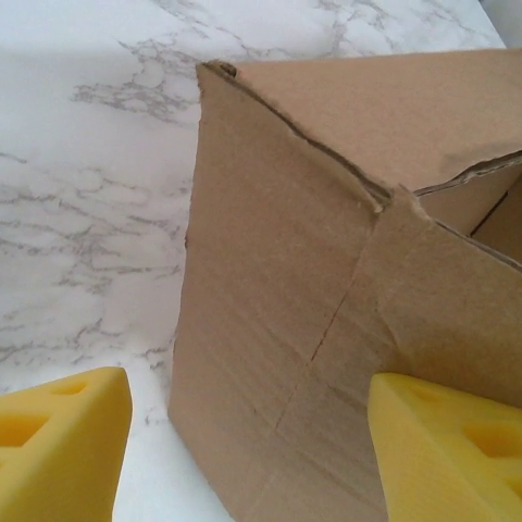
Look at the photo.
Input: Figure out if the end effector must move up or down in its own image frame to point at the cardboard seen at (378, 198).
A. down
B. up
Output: B.
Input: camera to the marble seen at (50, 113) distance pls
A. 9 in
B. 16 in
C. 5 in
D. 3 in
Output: A.
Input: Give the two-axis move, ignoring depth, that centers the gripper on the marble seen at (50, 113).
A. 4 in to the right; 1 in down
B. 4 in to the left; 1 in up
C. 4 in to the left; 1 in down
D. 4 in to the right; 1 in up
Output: B.
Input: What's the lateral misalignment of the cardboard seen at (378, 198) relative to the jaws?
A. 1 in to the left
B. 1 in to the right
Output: B.
